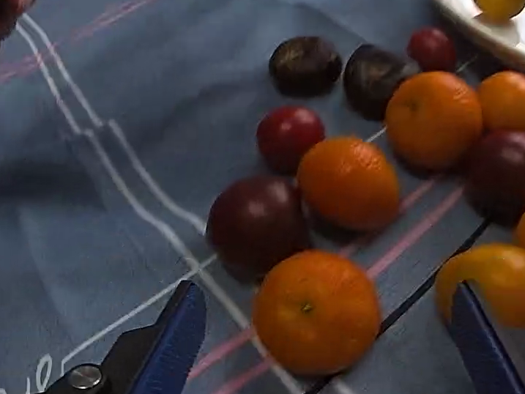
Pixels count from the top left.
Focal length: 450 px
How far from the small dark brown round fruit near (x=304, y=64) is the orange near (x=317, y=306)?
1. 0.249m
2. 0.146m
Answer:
2
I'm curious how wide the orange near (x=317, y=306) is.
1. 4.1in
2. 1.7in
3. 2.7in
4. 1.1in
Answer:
2
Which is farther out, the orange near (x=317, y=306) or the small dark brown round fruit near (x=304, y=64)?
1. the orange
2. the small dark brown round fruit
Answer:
2
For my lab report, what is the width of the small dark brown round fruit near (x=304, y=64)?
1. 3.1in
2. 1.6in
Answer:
2
